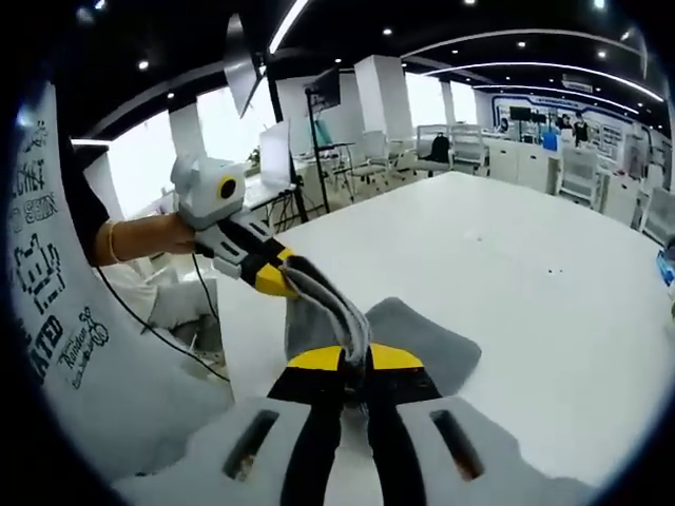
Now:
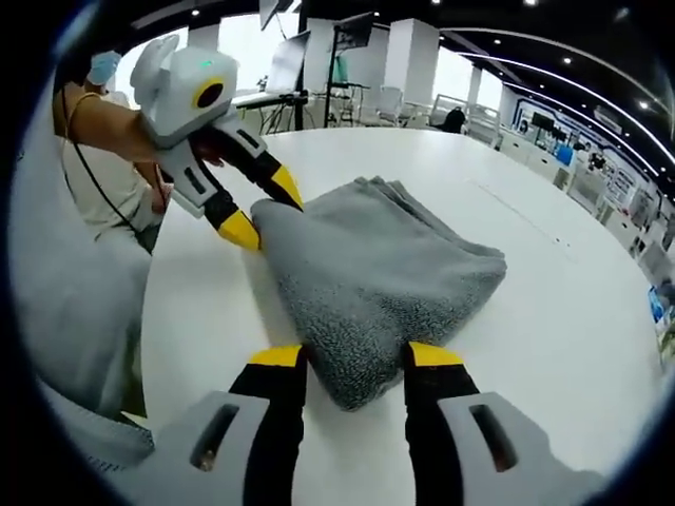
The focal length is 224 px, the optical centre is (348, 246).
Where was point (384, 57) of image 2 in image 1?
[358, 100]
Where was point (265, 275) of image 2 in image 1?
hidden
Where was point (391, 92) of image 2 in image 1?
[375, 136]
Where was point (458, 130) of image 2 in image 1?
[446, 156]
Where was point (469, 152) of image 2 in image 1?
[461, 196]
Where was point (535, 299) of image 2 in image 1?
[525, 345]
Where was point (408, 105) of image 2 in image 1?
[394, 143]
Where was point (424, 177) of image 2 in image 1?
[425, 255]
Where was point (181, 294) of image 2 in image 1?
hidden
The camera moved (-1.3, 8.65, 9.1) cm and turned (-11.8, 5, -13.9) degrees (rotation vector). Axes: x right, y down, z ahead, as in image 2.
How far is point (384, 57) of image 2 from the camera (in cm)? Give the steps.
Same point in image 1: (358, 100)
Lens distortion: too large to triangulate
Estimated depth ~ 348.1 cm
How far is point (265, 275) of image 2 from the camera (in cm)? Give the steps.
Same point in image 1: hidden, so can't triangulate
Estimated depth ~ 19.2 cm
